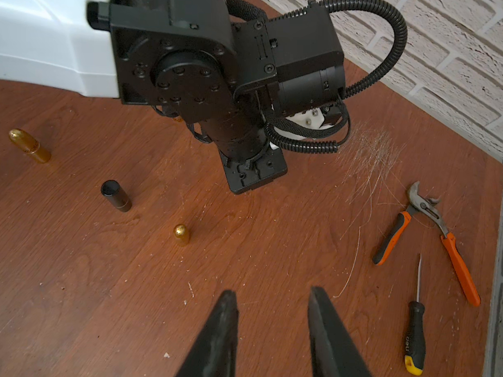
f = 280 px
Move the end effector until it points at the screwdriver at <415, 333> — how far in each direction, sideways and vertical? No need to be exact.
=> 20 cm right, 32 cm down
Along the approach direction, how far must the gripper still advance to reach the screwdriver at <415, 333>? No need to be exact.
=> 19 cm
